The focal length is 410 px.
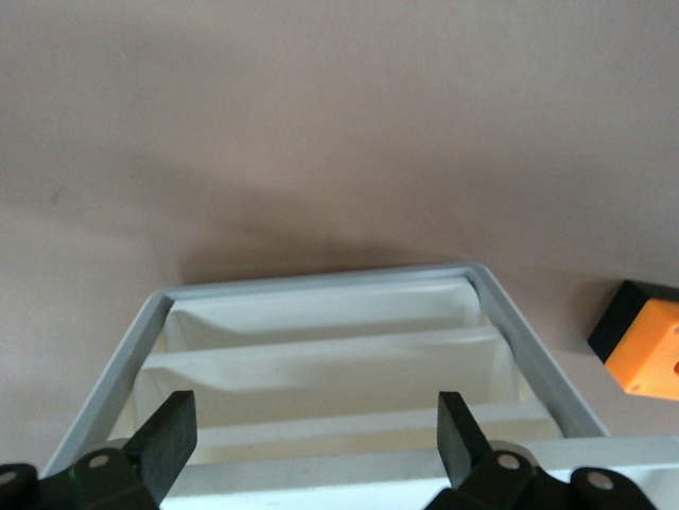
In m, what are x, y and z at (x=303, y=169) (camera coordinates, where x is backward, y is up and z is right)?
(-0.315, 0.069, -0.030)

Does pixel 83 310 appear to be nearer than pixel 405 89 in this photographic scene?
No

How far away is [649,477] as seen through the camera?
0.611 feet

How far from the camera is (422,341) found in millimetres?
285

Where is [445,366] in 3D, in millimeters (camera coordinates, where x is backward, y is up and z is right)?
(-294, -76, 73)

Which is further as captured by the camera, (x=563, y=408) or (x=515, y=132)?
(x=515, y=132)

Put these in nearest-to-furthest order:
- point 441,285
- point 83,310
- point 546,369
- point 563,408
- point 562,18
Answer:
point 563,408 → point 546,369 → point 562,18 → point 441,285 → point 83,310

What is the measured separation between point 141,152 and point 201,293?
4.76 inches

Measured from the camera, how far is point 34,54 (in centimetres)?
27.4

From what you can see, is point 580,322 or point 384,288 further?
point 580,322

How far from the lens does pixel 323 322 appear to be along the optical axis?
14.11 inches

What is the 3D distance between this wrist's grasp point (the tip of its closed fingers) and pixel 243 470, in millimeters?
50

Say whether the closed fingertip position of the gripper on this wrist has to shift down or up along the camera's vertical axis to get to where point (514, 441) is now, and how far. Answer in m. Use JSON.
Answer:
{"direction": "down", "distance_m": 0.040}

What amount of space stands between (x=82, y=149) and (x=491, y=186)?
313mm

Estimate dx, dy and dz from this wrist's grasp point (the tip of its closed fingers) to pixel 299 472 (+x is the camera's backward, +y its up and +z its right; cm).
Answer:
(-1.6, -3.1, -0.9)

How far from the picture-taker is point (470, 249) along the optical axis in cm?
35.1

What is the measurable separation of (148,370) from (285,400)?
0.321 feet

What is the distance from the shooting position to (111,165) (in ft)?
1.020

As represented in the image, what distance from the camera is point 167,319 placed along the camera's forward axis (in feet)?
1.092

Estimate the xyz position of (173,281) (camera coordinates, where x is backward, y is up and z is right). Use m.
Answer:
(-0.362, -0.019, -0.150)

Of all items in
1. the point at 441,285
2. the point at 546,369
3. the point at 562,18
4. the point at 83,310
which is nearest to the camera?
the point at 546,369

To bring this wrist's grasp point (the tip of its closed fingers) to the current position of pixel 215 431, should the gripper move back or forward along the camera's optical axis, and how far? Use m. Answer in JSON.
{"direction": "forward", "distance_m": 0.064}

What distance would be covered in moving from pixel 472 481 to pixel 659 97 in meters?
0.324

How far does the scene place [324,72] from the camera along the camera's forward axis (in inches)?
11.09

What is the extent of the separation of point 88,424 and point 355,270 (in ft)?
0.717

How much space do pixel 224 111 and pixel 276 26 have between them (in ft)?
0.221

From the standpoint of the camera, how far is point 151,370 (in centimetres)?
27.9
